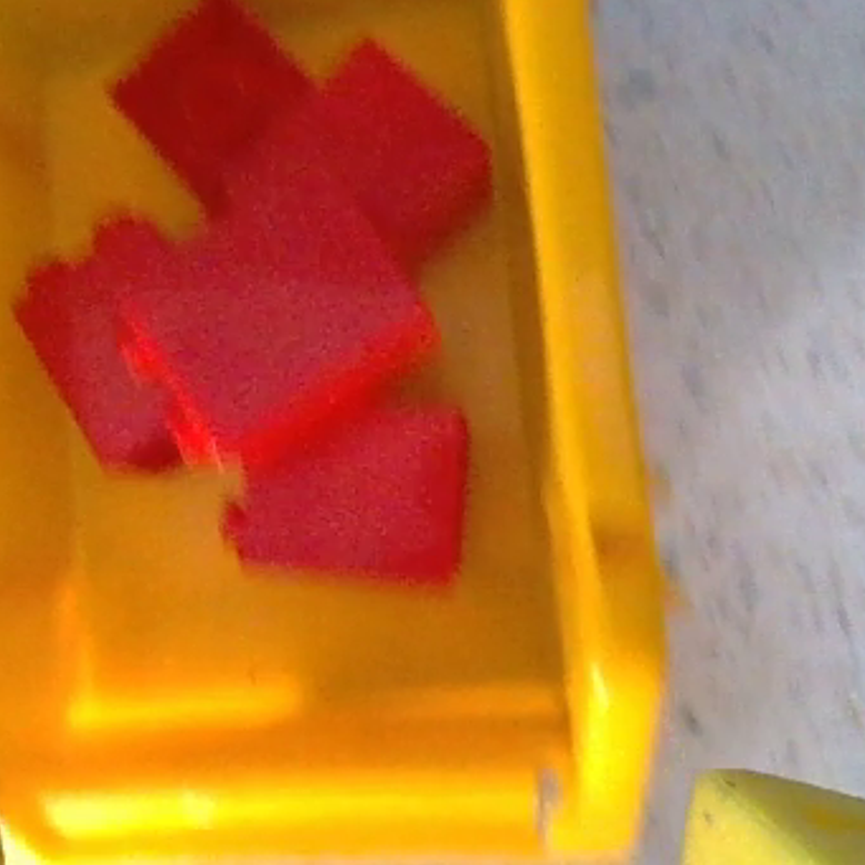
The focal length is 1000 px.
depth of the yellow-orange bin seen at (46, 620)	8 in.
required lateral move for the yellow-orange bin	Left.
